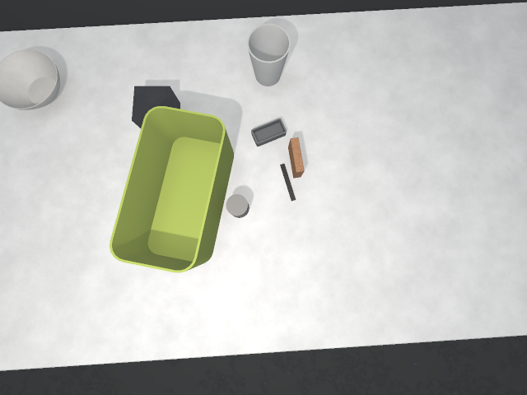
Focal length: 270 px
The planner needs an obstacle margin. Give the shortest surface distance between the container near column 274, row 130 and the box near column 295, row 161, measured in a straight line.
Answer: approx. 2.7 cm
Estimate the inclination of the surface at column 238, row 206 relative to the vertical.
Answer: approx. 90°
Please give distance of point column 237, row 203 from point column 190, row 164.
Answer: approx. 14.8 cm
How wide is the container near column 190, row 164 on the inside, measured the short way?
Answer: approx. 13.0 cm
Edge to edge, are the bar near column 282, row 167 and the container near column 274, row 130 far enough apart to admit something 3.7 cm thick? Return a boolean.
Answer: true
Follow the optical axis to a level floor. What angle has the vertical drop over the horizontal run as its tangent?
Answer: approx. 81°
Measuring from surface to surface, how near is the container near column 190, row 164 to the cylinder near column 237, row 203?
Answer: approx. 1.3 cm
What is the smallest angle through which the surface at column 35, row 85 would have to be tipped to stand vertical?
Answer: approx. 89°
